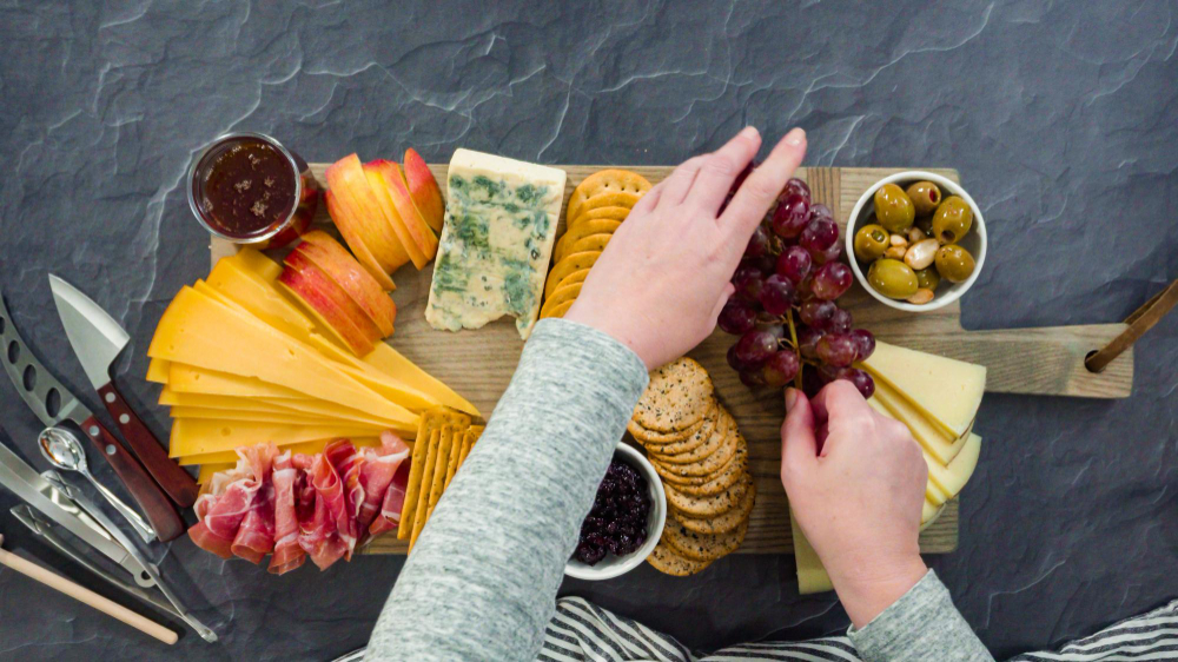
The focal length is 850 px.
Which is closer to where the photo was taken from, the bunch of red grapes near (795, 303) or the cheese knife near (97, 365)? -> Should be the bunch of red grapes.
distance camera the spot at (72, 438) -> Roughly 590 mm from the viewpoint.
What's the spatial distance between the cheese knife near (97, 365) and the bunch of red grapes near (795, 303)? -> Approximately 475 mm.
